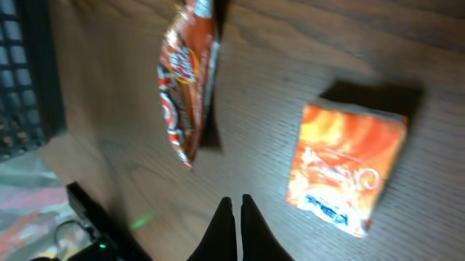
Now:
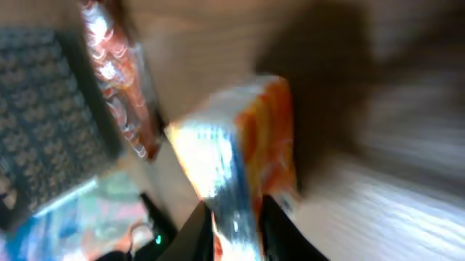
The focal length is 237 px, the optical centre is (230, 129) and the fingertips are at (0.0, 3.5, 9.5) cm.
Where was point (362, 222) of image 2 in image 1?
out of view
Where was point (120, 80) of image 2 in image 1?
[185, 73]
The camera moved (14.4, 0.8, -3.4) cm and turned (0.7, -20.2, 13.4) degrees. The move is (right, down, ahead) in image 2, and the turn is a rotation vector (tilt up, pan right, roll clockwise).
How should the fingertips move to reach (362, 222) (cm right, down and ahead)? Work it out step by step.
Match in image 1: out of view, so can't triangulate
Depth by eye: about 9.6 cm
Right of the camera = (x - centre x) * depth / focal length = (362 - 230) * 9.6 / 237 = 5.3 cm
Down from the camera = (y - centre y) * depth / focal length = (222 - 129) * 9.6 / 237 = 3.8 cm
Offset = (right, down, depth) - fingertips = (5.3, 3.8, 9.6) - (0.0, 3.5, 9.5) = (5.3, 0.3, 0.1) cm
Between the fingers? no
